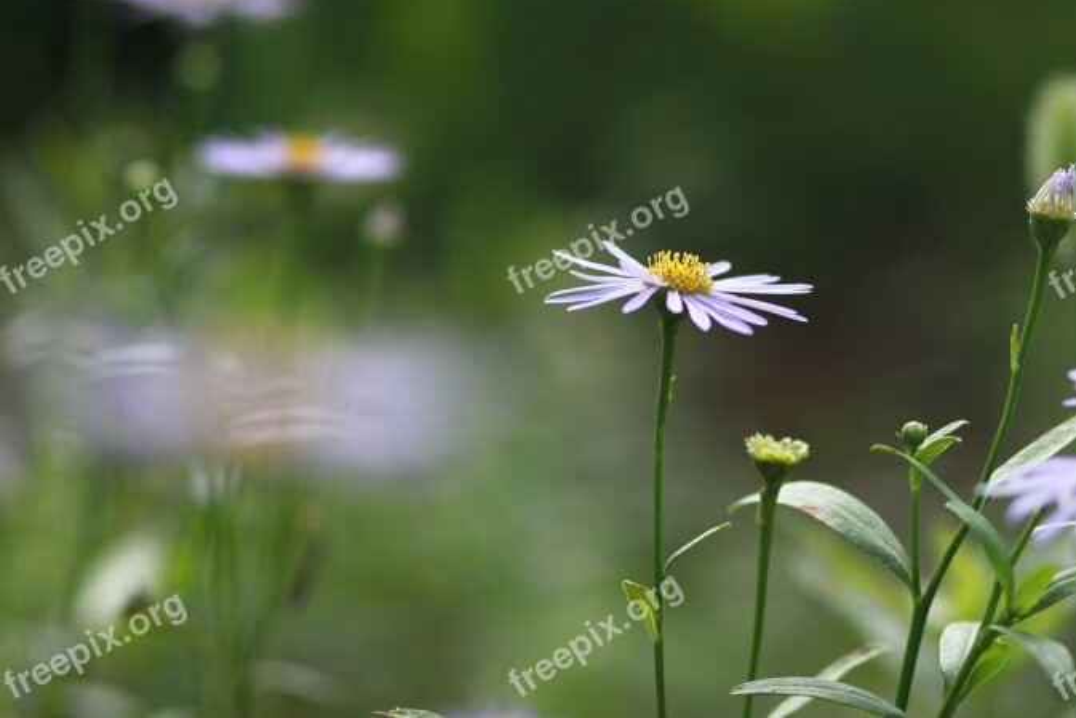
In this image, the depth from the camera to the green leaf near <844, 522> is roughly 27.2 cm.
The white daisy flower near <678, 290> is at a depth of 29.6 cm.
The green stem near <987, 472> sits 26.5 cm from the camera.
